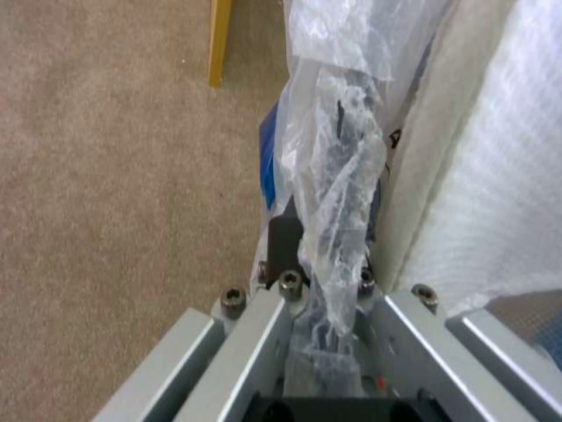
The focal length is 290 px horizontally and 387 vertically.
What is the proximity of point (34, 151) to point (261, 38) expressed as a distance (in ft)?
1.787

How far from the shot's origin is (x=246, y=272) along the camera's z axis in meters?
0.482

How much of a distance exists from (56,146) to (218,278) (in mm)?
317

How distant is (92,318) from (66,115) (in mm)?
290

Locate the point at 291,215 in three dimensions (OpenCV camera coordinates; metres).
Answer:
(0.005, 0.001, 0.119)

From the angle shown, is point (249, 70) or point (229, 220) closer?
point (229, 220)

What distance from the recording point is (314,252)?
3.86 inches

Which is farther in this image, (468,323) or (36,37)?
(36,37)

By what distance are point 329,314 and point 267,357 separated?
1.02 inches

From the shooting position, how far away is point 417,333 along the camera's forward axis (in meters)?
0.077

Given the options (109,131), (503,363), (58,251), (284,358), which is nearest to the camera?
(503,363)

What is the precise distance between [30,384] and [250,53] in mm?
643

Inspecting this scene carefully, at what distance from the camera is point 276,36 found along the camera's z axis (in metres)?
0.793

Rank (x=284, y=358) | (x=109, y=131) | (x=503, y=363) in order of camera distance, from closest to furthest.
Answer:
(x=503, y=363) → (x=284, y=358) → (x=109, y=131)

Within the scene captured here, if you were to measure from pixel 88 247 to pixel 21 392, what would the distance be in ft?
0.492

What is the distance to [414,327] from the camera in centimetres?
7.8

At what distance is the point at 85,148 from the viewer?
48.4 centimetres

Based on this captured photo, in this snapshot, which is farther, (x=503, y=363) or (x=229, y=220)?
(x=229, y=220)

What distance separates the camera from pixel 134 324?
0.399 metres

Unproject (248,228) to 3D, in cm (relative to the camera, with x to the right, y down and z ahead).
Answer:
(-5.8, 2.1, 51.7)

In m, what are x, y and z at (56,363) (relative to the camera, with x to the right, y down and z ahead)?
(-0.283, 0.142, 0.356)

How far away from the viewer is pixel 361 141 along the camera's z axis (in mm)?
96

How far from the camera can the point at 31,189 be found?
431 mm
